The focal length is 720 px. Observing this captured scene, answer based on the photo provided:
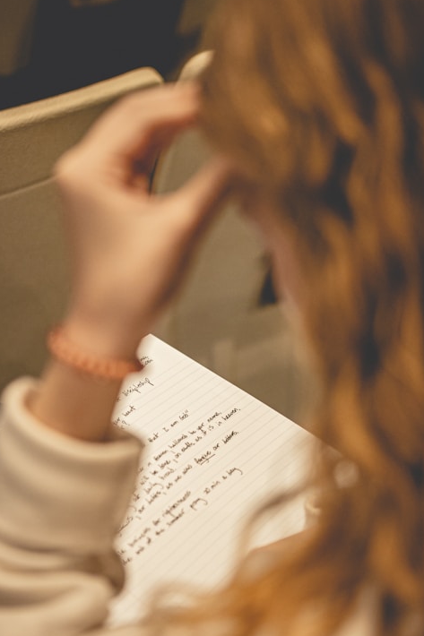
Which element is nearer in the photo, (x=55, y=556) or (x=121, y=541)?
(x=55, y=556)

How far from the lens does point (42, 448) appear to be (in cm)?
51

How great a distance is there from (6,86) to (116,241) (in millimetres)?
1629

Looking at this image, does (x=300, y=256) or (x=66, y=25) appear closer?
(x=300, y=256)

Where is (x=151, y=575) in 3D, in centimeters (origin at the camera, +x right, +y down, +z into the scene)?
(-6, 26, 72)

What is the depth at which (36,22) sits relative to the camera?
1850mm

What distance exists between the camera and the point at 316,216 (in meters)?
0.42

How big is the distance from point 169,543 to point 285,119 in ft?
1.62

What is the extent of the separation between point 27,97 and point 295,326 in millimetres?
1721

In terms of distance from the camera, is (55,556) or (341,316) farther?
(55,556)

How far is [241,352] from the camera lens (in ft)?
4.46

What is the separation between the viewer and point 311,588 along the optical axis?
0.43 meters

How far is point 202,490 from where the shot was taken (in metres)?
0.80

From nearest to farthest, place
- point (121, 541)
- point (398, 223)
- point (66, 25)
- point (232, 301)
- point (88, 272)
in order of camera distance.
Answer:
point (398, 223) → point (88, 272) → point (121, 541) → point (232, 301) → point (66, 25)

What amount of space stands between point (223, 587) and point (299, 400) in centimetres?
85

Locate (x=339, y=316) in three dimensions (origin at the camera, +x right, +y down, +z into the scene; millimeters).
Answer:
(74, -1, 417)

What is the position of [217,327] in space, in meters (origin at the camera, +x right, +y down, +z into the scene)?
(0.01, 0.02, 1.31)

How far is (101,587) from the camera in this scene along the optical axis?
528 millimetres

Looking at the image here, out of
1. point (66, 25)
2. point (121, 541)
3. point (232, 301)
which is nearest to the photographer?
point (121, 541)

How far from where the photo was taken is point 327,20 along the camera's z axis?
40cm

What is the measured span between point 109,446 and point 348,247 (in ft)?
0.79

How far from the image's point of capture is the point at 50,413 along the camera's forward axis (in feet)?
1.73

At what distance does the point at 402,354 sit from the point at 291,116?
150 millimetres
